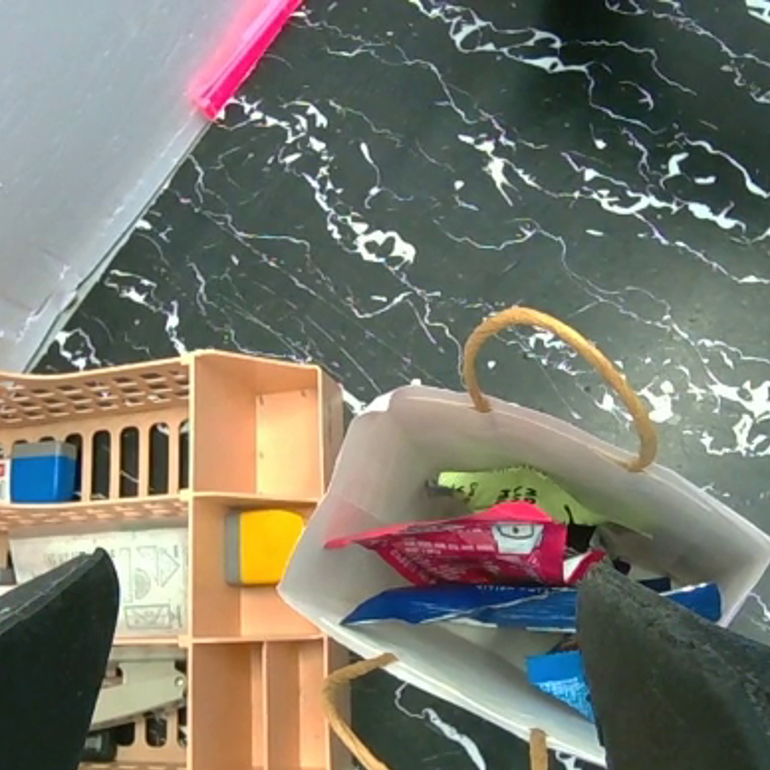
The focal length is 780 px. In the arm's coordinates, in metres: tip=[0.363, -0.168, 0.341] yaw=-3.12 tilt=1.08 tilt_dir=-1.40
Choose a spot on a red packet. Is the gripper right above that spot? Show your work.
Red packet: pixel (509, 544)
Going straight down, the gripper lands at: (455, 604)
Error right in the picture ≈ 0.019 m
Error up in the picture ≈ 0.023 m
Picture right, in the arm's axes = (cos(yaw), sin(yaw)) = (cos(-3.12), sin(-3.12)) = (-1.000, -0.022)
Picture up, in the arm's axes = (-sin(yaw), cos(yaw)) = (0.022, -1.000)
Move = error right · picture right + error up · picture up = 0.019 · (-1.000, -0.022) + 0.023 · (0.022, -1.000) = (-0.018, -0.023) m
Goal = tip + move = (0.363, -0.168) + (-0.018, -0.023) = (0.345, -0.191) m
Length of the move = √((-0.018)² + (-0.023)²) = 0.029 m
Lined up (within 0.02 m)? 0.029 ≥ 0.02, so no
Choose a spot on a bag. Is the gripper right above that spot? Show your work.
Bag: pixel (419, 431)
Going straight down, the gripper lands at: (455, 604)
Error right in the picture ≈ -0.014 m
Error up in the picture ≈ 0.067 m
Picture right, in the arm's axes = (cos(yaw), sin(yaw)) = (cos(-3.12), sin(-3.12)) = (-1.000, -0.022)
Picture up, in the arm's axes = (-sin(yaw), cos(yaw)) = (0.022, -1.000)
Move = error right · picture right + error up · picture up = -0.014 · (-1.000, -0.022) + 0.067 · (0.022, -1.000) = (0.015, -0.067) m
Goal = tip + move = (0.363, -0.168) + (0.015, -0.067) = (0.378, -0.235) m
Length of the move = √(0.015² + (-0.067)²) = 0.069 m
Lined up (within 0.02 m)? 0.069 ≥ 0.02, so no
